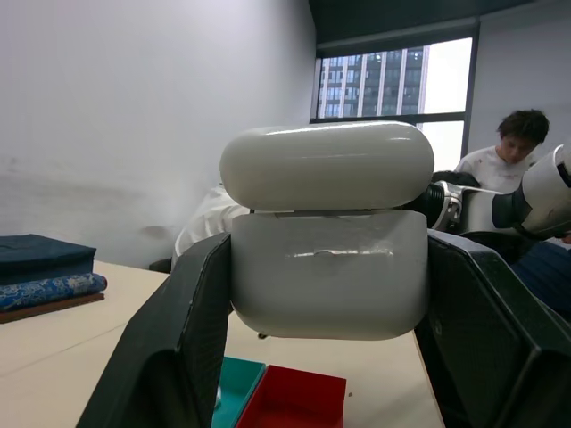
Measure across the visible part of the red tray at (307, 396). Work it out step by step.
Real size ≈ 8.3 cm
Edge pixels: (252, 396), (344, 396)
Apparent size = 344 − 252 = 92 px
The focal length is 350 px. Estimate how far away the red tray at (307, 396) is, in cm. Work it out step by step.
Distance = focal length × real size / apparent size = 350 × 8.3 / 92 = 31.6 cm
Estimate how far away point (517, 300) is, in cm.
6.2
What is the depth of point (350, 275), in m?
0.085
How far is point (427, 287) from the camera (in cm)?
8.6
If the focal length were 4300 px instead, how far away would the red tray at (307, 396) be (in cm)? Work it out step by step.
Distance = focal length × real size / apparent size = 4300 × 8.3 / 92 = 387.9 cm
